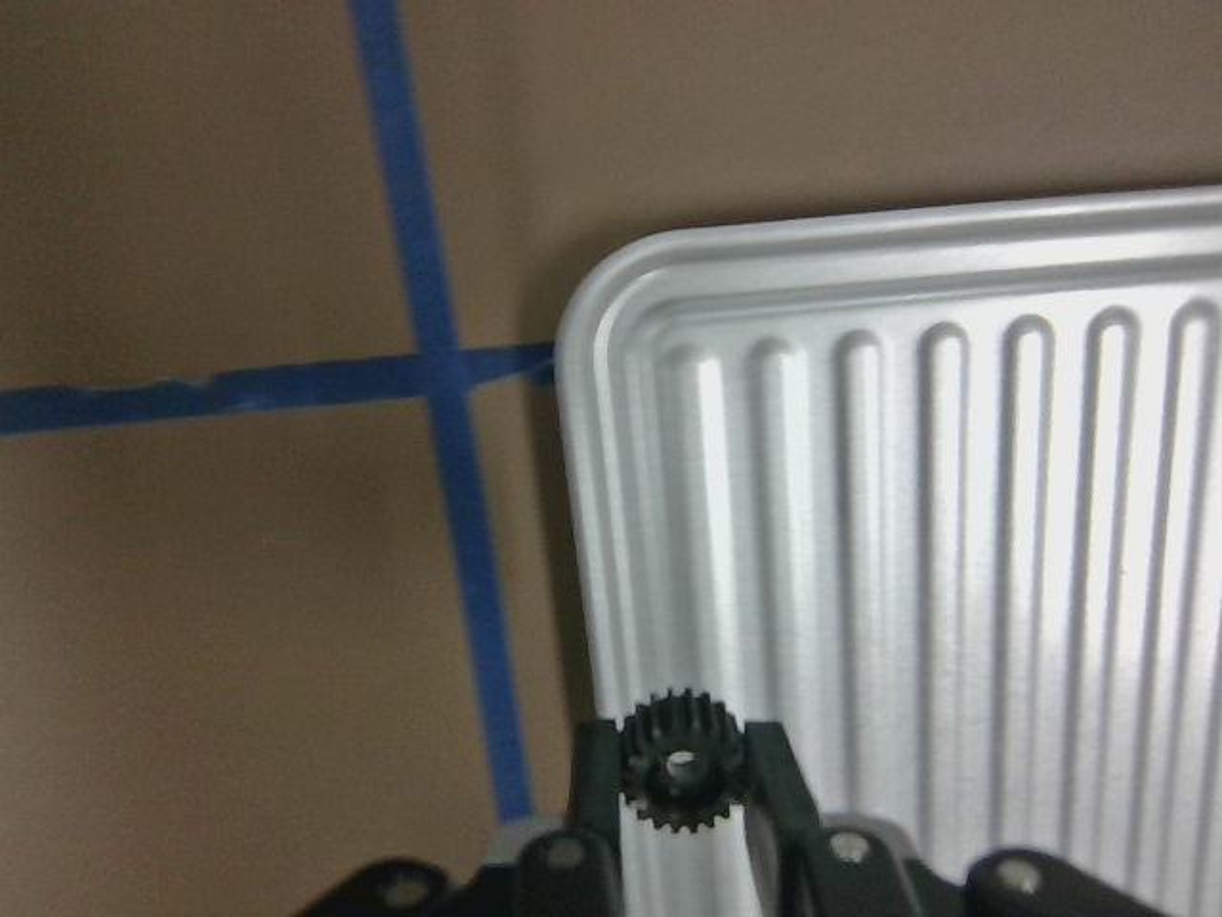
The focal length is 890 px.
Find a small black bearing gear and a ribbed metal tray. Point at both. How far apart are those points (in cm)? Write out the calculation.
Small black bearing gear: pixel (680, 744), depth ≈ 14.8 cm
Ribbed metal tray: pixel (898, 457), depth ≈ 21.6 cm
Difference across the image ≈ 7.5 cm
Depth difference = 21.6 − 14.8 = 6.8 cm
Total distance = √(difference across the image² + depth difference²) = √(7.5² + 6.8²) = 10.1 cm
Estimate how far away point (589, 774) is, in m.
0.13
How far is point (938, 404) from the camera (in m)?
0.21
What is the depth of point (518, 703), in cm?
23.1
